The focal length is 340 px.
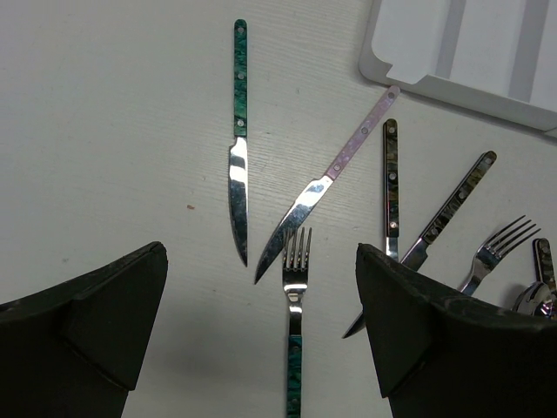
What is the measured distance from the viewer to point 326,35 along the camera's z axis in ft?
1.114

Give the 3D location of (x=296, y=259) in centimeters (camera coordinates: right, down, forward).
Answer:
(2.3, 4.4, 31.9)

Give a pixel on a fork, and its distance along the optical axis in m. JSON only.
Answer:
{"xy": [296, 288], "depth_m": 0.316}

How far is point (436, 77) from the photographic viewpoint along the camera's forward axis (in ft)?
1.017

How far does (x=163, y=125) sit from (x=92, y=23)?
0.120 metres

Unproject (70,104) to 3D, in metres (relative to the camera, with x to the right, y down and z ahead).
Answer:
(-0.188, -0.101, 0.314)

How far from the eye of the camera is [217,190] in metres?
0.319

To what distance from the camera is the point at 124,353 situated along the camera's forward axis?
108 millimetres

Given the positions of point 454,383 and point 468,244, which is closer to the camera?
point 454,383

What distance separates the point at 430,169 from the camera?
33.8cm

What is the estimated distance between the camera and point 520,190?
1.130ft

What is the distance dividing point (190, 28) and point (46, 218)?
223mm

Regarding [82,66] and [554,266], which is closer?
[82,66]

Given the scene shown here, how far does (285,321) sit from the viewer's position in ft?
1.033

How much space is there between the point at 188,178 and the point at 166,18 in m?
0.158

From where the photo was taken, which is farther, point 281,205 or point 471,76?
point 471,76

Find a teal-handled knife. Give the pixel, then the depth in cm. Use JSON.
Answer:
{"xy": [238, 165], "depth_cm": 32.0}

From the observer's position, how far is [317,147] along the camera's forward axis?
330 mm

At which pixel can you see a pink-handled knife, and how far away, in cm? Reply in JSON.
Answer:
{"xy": [331, 178], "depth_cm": 32.6}

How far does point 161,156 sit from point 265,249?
130 mm
